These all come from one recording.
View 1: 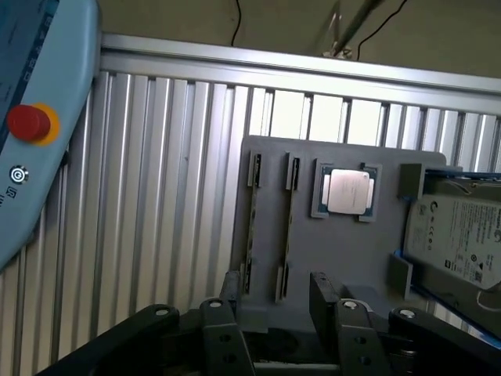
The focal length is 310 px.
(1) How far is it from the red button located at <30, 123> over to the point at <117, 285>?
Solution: Estimated: 6.9 inches.
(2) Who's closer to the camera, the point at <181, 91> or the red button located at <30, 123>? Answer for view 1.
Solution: The red button located at <30, 123> is nearer the lens.
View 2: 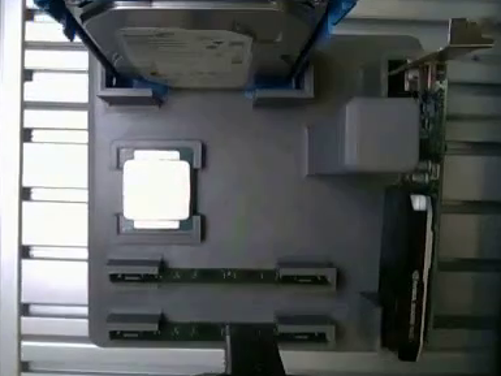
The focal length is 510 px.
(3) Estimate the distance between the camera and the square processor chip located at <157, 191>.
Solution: Its depth is about 12.6 inches.
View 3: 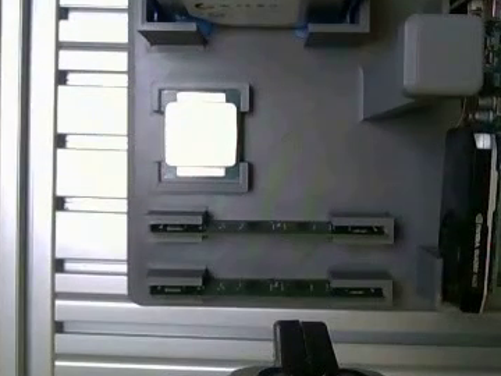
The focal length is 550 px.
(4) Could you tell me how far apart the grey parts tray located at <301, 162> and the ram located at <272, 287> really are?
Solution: Roughly 3.1 inches.
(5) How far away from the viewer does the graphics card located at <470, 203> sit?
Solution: I'd say 10.4 inches.
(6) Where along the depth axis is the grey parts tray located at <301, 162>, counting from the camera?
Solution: Looks like 13.2 inches.
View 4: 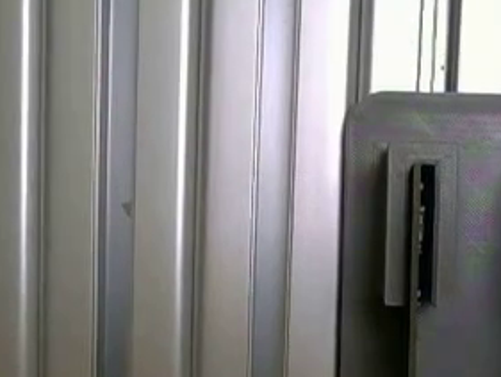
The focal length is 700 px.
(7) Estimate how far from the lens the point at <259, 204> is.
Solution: Close to 7.2 inches.
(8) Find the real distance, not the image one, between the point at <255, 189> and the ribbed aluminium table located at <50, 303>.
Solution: Somewhere around 2.4 inches.
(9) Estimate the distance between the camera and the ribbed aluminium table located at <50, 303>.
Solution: 7.3 inches, roughly.
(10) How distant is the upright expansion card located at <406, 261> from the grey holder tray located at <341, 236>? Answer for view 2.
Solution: Around 2.8 inches, point to point.
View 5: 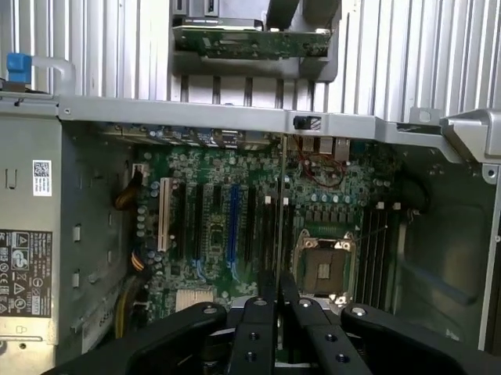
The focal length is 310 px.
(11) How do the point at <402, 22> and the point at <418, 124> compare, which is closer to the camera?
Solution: the point at <418, 124>
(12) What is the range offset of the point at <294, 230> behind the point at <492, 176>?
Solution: 5.7 inches farther.
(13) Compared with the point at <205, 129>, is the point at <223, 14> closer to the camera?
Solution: No.
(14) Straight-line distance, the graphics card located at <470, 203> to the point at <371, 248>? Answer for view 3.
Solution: It's about 3.3 inches.
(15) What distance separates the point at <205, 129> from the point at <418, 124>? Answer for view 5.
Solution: ~6.5 inches
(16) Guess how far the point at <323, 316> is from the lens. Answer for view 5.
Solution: Its depth is about 3.9 inches.
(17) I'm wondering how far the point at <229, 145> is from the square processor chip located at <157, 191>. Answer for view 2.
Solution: About 2.2 inches apart.
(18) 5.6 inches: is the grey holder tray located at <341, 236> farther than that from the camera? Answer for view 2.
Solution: Yes.
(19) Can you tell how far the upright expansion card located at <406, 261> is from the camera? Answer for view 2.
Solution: Around 10.8 inches.
